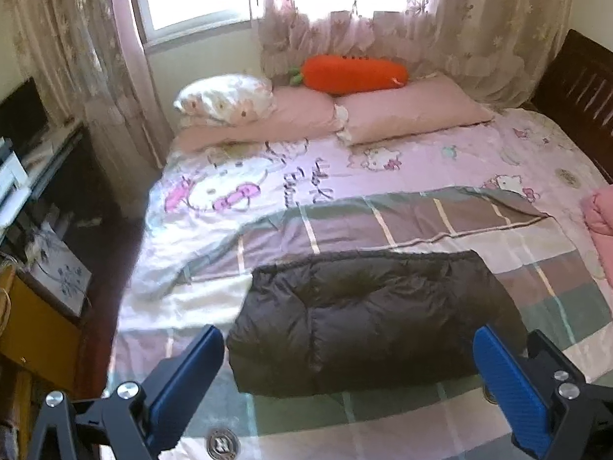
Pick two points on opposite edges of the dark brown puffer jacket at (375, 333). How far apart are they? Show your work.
Actual size ≈ 29.0 cm
Endpoints: (368, 250), (380, 389)
Size in the image = √((380 − 368)² + (389 − 250)²) = 140 px
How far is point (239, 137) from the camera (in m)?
1.105
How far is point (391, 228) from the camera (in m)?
0.878
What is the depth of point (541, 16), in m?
1.022
